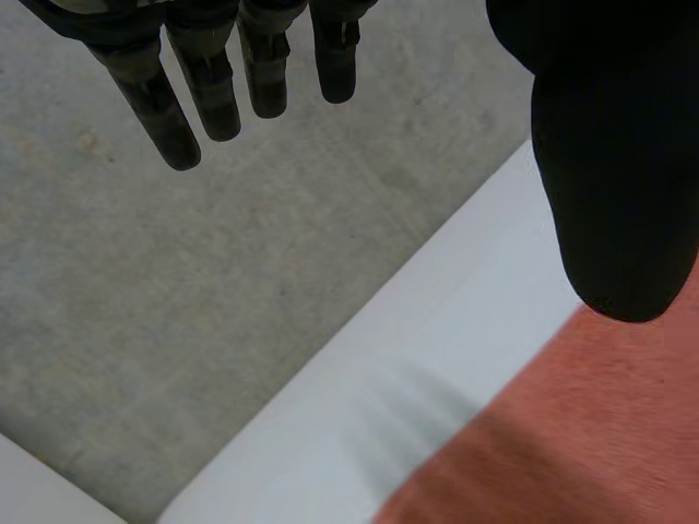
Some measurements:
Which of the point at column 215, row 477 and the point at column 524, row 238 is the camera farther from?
It's the point at column 215, row 477.
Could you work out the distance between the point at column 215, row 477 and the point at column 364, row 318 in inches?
The distance is about 11.1in.
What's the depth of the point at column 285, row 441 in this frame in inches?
It's roughly 19.0in from the lens.
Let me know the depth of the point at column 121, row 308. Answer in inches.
Somewhere near 21.6in.
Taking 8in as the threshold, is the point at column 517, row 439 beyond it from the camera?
Yes
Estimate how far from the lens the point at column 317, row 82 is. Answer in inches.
23.6in, roughly.
